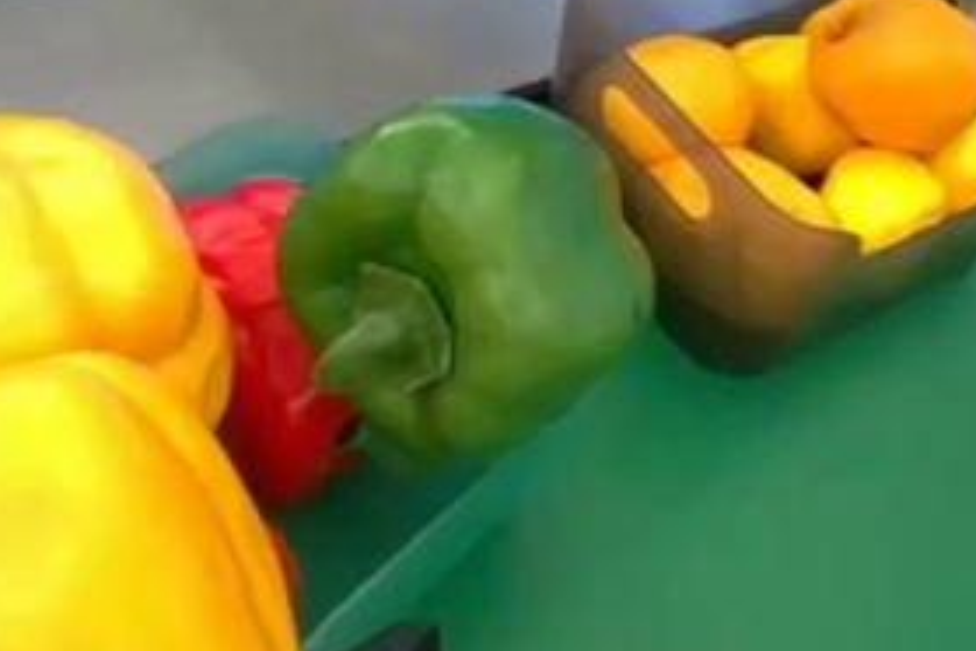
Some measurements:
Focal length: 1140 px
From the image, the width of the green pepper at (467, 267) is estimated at 7.4 cm.
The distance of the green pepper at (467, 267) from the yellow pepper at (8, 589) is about 10.4 cm.
